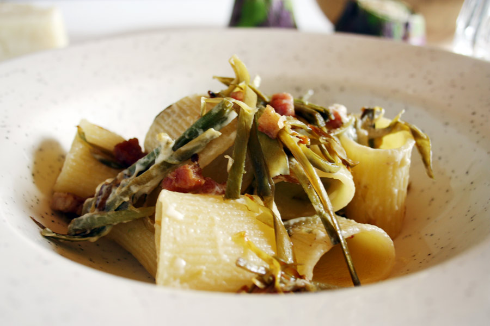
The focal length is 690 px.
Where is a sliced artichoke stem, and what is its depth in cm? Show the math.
Location: (321, 195)
Endpoints: (283, 129), (359, 284)
Size in the image = sqrt((359 - 283)**2 + (284 - 129)**2) = 173 px
Physical size ~ 5.7 cm
Distance from the camera = focal length * physical size / size in the image = 690 * 5.7 / 173 = 22.7 cm
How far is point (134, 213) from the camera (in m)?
0.235
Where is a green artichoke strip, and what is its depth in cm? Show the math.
Location: (133, 187)
Endpoints: (61, 239), (212, 128)
Size in the image = sqrt((212 - 61)**2 + (239 - 128)**2) = 187 px
Physical size ~ 6.4 cm
Distance from the camera = focal length * physical size / size in the image = 690 * 6.4 / 187 = 23.6 cm
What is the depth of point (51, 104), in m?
0.302
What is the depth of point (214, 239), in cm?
21.2
